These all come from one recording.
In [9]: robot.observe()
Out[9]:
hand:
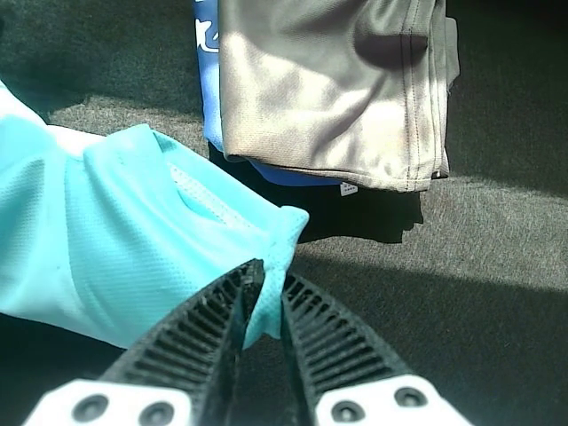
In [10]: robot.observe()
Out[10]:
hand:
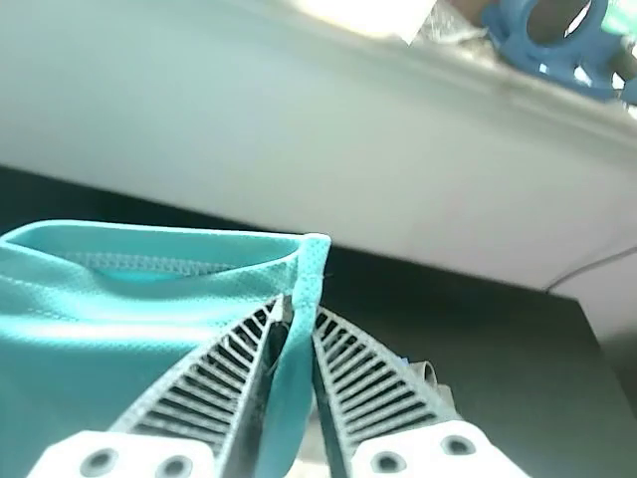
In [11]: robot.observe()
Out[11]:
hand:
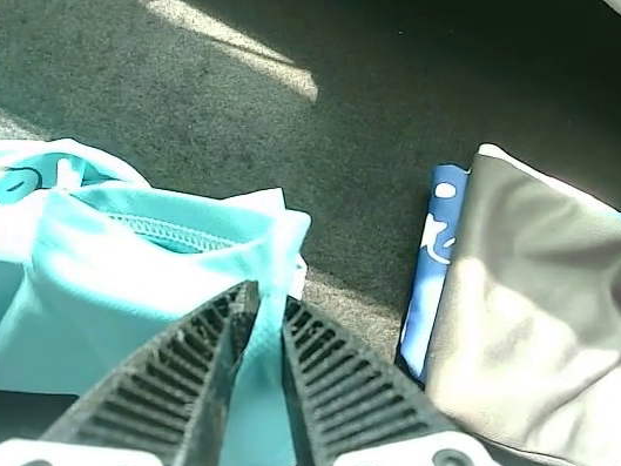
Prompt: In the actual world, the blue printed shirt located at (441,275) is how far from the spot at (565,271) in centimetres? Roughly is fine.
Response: 7 centimetres

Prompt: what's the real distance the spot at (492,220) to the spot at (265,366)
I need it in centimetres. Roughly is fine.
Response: 21 centimetres

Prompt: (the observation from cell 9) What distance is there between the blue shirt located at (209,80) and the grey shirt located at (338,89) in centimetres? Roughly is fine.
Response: 9 centimetres

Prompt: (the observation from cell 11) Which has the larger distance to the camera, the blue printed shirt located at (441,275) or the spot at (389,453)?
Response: The blue printed shirt located at (441,275)

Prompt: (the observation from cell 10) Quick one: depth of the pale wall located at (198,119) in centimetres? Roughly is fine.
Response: 46 centimetres

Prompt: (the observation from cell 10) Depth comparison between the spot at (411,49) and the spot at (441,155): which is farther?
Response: The spot at (441,155)

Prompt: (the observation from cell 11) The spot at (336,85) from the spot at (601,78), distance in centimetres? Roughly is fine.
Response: 20 centimetres

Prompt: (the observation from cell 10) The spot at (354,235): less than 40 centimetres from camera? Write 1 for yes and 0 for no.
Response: 0

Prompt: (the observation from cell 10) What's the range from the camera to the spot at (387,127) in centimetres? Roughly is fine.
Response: 46 centimetres

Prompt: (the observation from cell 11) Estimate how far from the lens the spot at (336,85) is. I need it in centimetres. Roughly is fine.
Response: 36 centimetres

